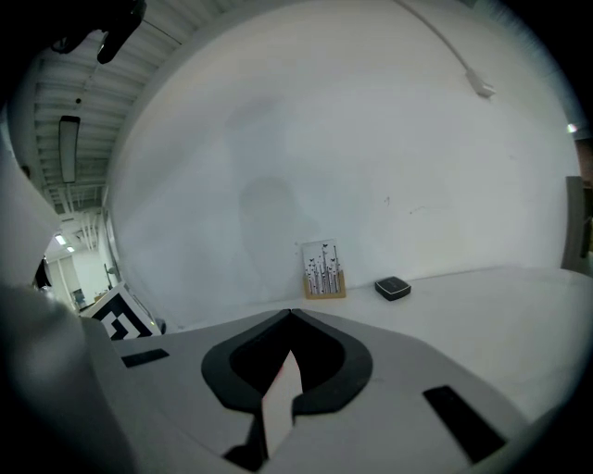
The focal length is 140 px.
Query: Next: the surface at x=398, y=126 or the surface at x=271, y=128, which is closer to the camera?
Result: The surface at x=398, y=126.
Query: what is distance between the surface at x=312, y=254 and the surface at x=334, y=285
[meters] A rough figure will do.
Result: Around 0.10 m.
Query: How far into the scene is the surface at x=216, y=194, counting from the camera in meters? A rough figure will do.
Result: Around 0.40 m.
Query: How distant is the surface at x=325, y=305 from the surface at x=271, y=128 in meters? A rough figure will do.
Result: Around 0.48 m.
Query: How far does the surface at x=325, y=305 lie from the point of view of this shot in meters? A rough figure will do.
Result: Around 0.32 m.
Query: I need to know if the surface at x=288, y=230 is closer than 0.7 m to the camera.
Result: Yes.
Query: Determine the distance from the surface at x=288, y=230 to the surface at x=216, y=194. [meters] A rough figure will do.
Result: Around 0.26 m.
